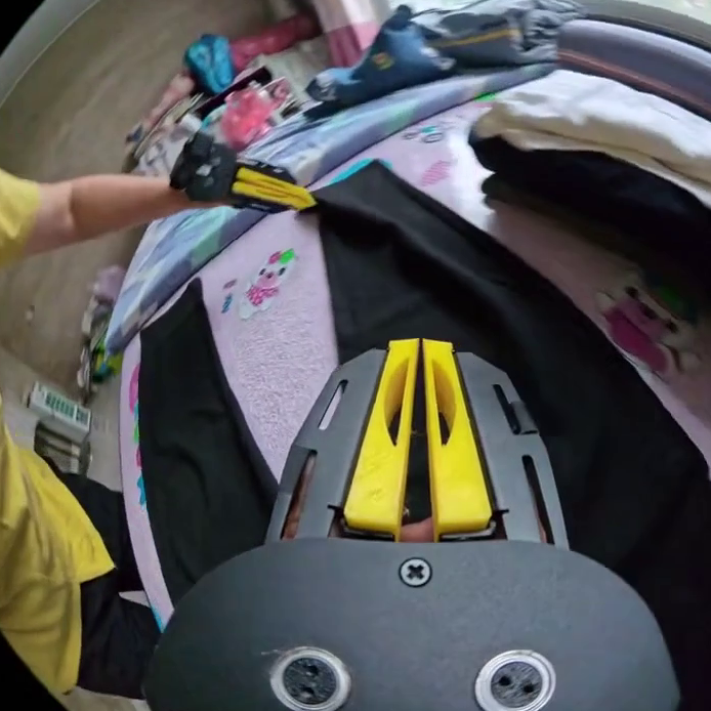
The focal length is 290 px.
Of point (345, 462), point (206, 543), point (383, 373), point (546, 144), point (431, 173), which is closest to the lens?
point (345, 462)

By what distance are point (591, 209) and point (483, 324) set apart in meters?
0.152

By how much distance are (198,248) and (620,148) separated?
68.9cm

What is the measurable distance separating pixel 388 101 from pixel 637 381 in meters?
0.833

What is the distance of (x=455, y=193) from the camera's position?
34.0 cm

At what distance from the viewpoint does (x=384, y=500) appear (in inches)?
2.52

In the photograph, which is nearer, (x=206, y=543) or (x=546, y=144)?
(x=546, y=144)

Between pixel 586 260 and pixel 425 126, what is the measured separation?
52.2 cm

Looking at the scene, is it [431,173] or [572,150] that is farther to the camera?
[431,173]

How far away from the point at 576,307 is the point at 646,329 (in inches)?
2.75

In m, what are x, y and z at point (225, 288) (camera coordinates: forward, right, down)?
(0.472, -0.228, -0.113)

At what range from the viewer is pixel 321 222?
435 millimetres

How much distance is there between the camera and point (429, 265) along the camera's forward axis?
0.286 metres

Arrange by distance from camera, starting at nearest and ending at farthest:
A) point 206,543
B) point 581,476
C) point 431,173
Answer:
point 581,476 < point 206,543 < point 431,173

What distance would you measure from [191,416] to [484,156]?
46.4 centimetres

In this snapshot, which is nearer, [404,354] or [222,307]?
[404,354]

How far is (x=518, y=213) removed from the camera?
275 millimetres

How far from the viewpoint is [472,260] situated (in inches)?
10.67

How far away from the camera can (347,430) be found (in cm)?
8.1

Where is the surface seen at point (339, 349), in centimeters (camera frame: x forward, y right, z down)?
(28.9, -1.6, -0.6)

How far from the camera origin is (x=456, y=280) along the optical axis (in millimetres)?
261

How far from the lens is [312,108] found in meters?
0.748

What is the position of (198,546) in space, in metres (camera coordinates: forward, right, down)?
(0.239, -0.171, 0.192)
